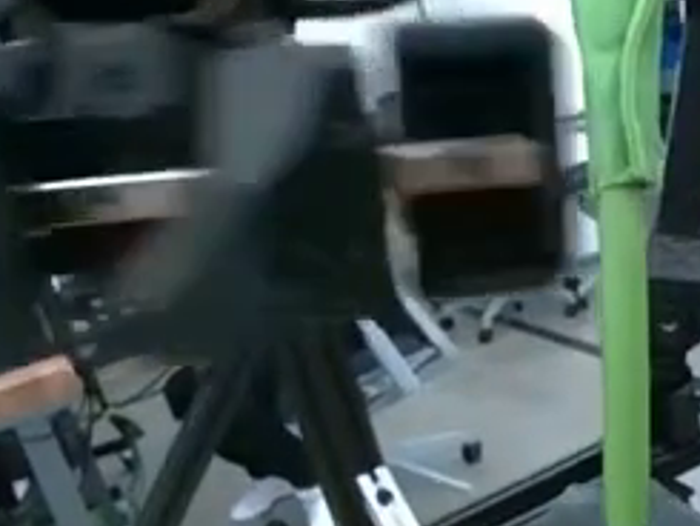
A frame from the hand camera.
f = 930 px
I'd like the distance from the camera to point [232, 258].
~17.2 cm
I'd like the distance from the camera to point [261, 430].
~220.4 cm
I'd like the distance from the camera to point [295, 124].
~18.9 cm
I'd like the distance from the camera to point [290, 178].
~18.9 cm
I'd like the distance from the camera to point [221, 370].
~54.3 cm
